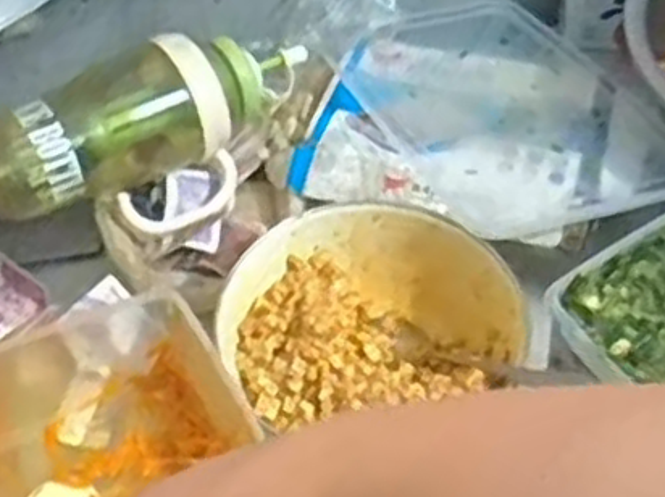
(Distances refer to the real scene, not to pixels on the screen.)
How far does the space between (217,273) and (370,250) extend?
115 mm

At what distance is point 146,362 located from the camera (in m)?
0.68

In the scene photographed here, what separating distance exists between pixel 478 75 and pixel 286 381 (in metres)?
0.35

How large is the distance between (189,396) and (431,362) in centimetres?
16.7

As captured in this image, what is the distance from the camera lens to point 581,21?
92.3 cm

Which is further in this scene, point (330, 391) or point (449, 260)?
point (449, 260)

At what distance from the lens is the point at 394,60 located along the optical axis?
2.833 ft

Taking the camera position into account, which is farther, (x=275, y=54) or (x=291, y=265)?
(x=275, y=54)

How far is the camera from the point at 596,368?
2.016ft

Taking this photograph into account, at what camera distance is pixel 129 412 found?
2.210 feet

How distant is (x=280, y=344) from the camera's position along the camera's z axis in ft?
2.13

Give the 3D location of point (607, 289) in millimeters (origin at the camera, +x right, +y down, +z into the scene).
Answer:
(182, 27, 647)

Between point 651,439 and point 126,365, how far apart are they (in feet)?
1.61

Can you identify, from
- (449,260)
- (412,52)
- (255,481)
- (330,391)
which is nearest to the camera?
(255,481)

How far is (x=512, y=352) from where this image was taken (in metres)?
0.64

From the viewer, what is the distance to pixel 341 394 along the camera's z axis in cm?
62.3

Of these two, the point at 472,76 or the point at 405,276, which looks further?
the point at 472,76

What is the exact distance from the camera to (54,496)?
62.4cm

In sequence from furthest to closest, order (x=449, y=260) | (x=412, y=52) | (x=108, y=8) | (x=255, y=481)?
(x=412, y=52) > (x=108, y=8) > (x=449, y=260) > (x=255, y=481)

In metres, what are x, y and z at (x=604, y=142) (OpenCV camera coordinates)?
(0.214, -0.083, 0.766)

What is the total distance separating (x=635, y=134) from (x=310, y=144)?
26.0cm

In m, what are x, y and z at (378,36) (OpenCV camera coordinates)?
(0.041, -0.190, 0.867)

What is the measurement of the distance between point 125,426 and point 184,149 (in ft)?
0.82
